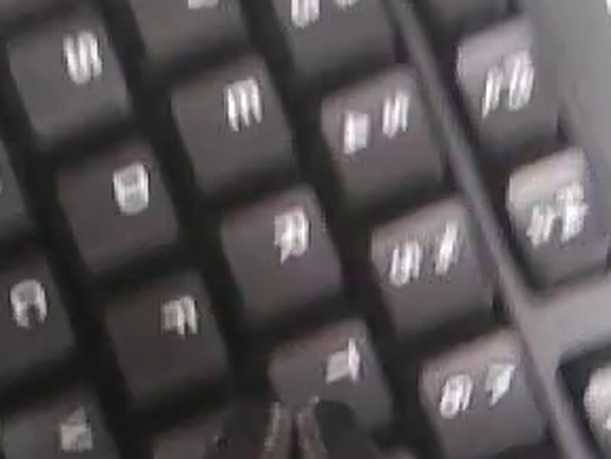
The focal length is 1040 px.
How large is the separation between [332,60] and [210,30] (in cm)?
1.8

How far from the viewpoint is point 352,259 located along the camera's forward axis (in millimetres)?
150

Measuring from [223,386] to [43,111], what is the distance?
47mm

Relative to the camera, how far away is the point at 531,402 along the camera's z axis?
14.7 centimetres

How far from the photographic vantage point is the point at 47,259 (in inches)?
5.87

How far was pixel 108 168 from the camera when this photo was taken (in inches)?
5.86

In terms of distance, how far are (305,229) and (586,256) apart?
1.58 inches

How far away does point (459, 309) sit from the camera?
0.488ft

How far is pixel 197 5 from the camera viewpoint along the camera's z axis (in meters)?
0.150

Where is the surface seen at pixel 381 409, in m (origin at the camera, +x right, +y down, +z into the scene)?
(0.011, 0.025, 0.147)

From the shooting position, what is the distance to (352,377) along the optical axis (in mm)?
147

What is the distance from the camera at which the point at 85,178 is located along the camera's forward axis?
149mm

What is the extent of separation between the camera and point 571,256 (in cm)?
14.8

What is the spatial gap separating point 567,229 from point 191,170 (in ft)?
0.178

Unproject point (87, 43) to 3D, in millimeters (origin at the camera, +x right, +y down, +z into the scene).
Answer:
(-31, -27, 150)

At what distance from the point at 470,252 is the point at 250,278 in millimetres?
31

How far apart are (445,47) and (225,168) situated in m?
0.036

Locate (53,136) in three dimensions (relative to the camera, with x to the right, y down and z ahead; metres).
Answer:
(-0.036, -0.013, 0.149)
